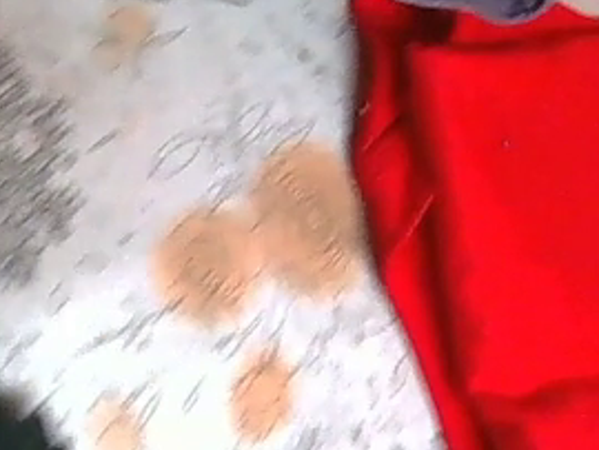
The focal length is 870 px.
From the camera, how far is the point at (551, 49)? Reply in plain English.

Looking through the camera, the point at (551, 49) is about 32.0 cm away.

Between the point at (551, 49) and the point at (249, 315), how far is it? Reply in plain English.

In the real scene, the point at (249, 315) and the point at (551, 49) are separated by 15.9 cm, point to point.

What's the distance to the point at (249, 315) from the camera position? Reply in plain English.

From the viewpoint of this photo, the point at (249, 315) is 24.1 cm away.

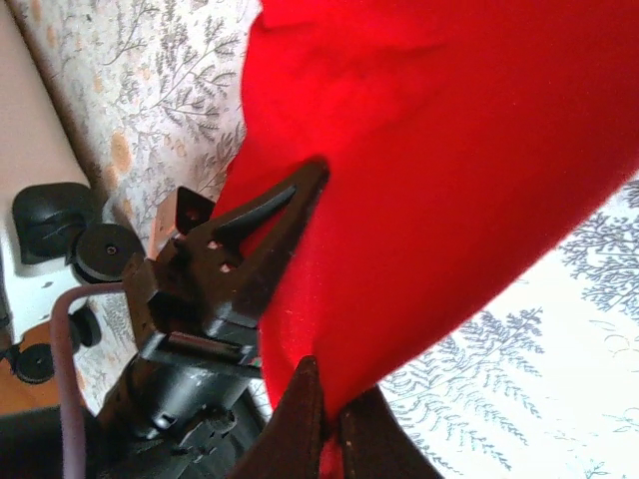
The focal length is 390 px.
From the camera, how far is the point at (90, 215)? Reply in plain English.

Looking through the camera, the point at (90, 215) is about 38.6 cm away.

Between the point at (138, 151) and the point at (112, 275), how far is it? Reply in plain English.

In the real scene, the point at (112, 275) and the point at (138, 151) are separated by 11.7 cm, point to point.

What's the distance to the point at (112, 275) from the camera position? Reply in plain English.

From the viewpoint of this photo, the point at (112, 275) is 35.8 cm away.

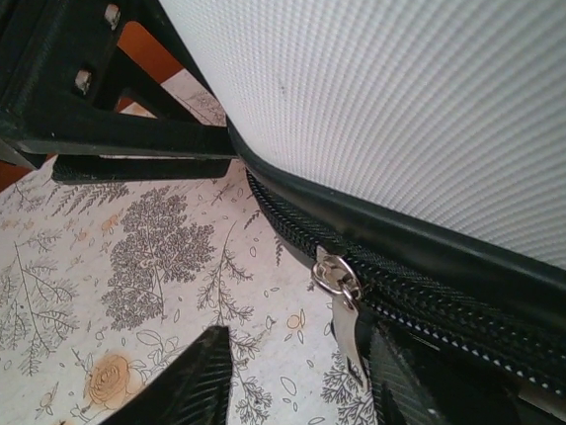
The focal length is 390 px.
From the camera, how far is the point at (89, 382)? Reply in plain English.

Looking through the camera, the point at (89, 382) is about 22.6 cm away.

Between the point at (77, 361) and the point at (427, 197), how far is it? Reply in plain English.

In the real scene, the point at (427, 197) and the point at (77, 361) are separated by 24.9 cm, point to point.

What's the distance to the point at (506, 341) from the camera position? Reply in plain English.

From the viewpoint of this photo, the point at (506, 341) is 7.0 cm away.

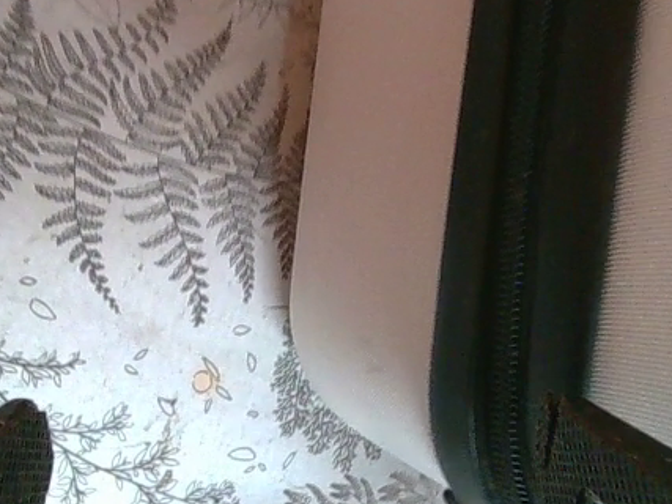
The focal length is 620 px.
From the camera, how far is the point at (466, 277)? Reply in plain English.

Looking through the camera, the point at (466, 277) is about 13.2 cm away.

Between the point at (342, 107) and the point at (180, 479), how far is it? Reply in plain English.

In the real scene, the point at (180, 479) and the point at (342, 107) are separated by 13.0 cm, point to point.

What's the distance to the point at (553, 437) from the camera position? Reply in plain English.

From the viewpoint of this photo, the point at (553, 437) is 9.6 cm away.

